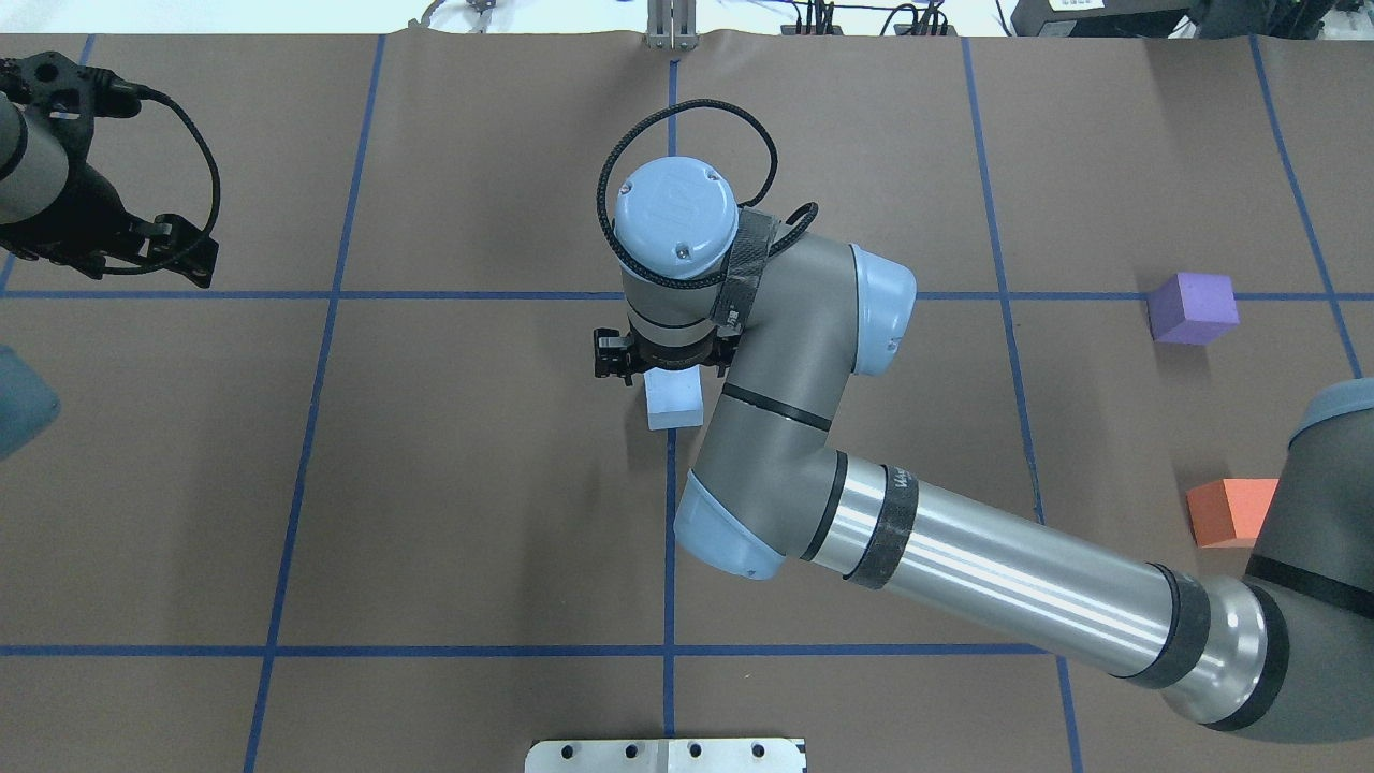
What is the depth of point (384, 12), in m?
1.193
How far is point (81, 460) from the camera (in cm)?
82.0
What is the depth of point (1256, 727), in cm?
45.2
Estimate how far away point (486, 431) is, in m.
0.838
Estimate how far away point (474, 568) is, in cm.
78.8
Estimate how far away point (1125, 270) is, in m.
0.924
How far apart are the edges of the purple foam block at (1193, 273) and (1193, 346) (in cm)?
8.8
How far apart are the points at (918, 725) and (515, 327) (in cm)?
60.6
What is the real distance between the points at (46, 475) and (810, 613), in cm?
82.5
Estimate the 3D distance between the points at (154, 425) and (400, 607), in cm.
35.4
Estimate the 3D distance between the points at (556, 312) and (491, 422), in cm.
15.2
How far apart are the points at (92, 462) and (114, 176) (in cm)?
37.3
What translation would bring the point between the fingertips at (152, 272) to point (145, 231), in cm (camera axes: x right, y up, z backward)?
6.0, 1.7, 9.2
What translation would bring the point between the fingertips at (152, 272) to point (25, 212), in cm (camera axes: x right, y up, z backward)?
4.2, 1.3, 17.6
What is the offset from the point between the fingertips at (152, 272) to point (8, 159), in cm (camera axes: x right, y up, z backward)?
6.1, 3.7, 20.9
